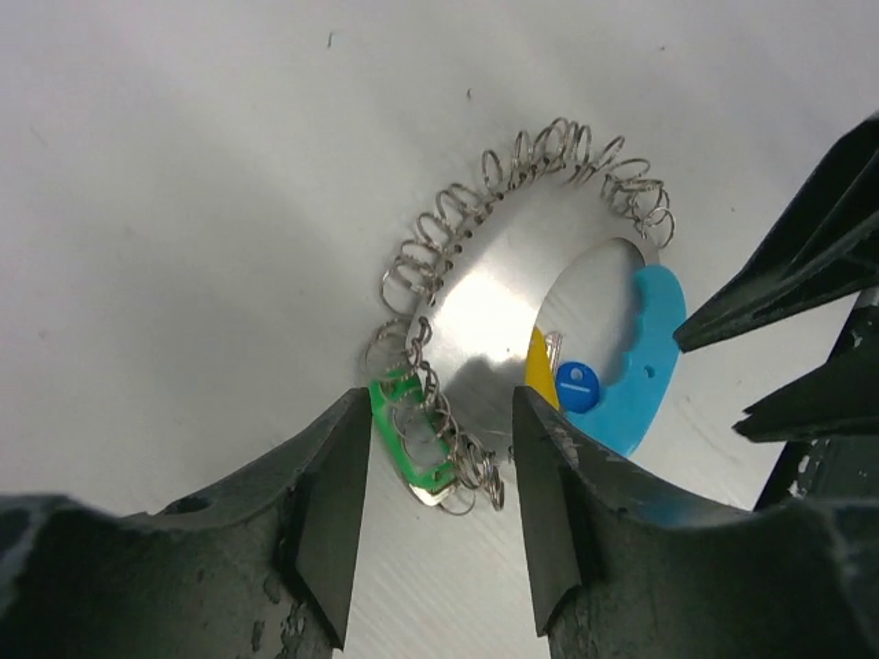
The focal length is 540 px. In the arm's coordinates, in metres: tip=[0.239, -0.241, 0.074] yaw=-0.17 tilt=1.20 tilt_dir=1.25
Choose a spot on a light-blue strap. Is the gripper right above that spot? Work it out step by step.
Light-blue strap: pixel (618, 422)
Where the gripper would land: (383, 421)
Offset right in the picture ≈ 0.103 m
Offset up in the picture ≈ 0.003 m
Picture right, in the arm's axes = (cos(yaw), sin(yaw)) = (cos(-0.17), sin(-0.17)) = (0.986, -0.169)
Picture up, in the arm's axes = (-sin(yaw), cos(yaw)) = (0.169, 0.986)
Move = offset right × picture right + offset up × picture up = 0.103 × (0.986, -0.169) + 0.003 × (0.169, 0.986) = (0.102, -0.014) m
Target = tip + move = (0.239, -0.241) + (0.102, -0.014) = (0.341, -0.255) m
Distance to move = √(0.102² + (-0.014)²) = 0.103 m
Lined up (within 0.02 m)? 0.103 ≥ 0.02, so no
